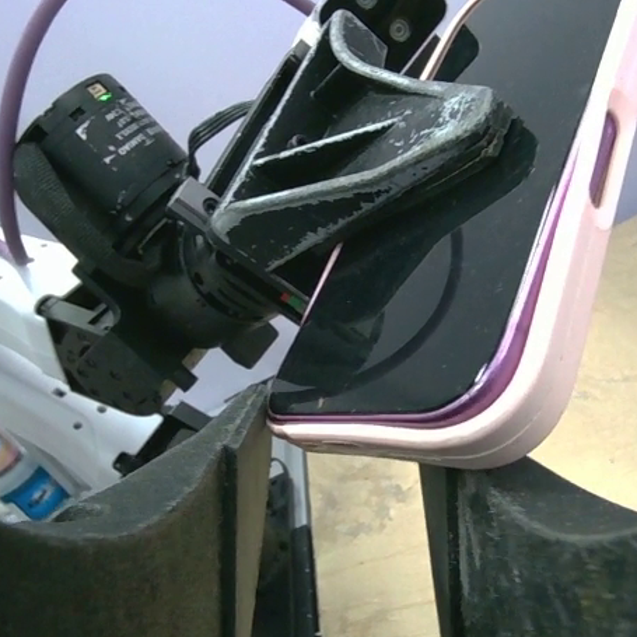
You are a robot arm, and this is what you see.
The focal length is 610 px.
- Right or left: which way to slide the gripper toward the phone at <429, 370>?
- From what I can see, right.
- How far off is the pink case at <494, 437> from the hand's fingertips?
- The gap is 2.7in.
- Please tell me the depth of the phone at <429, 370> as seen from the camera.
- Approximately 3.7in.
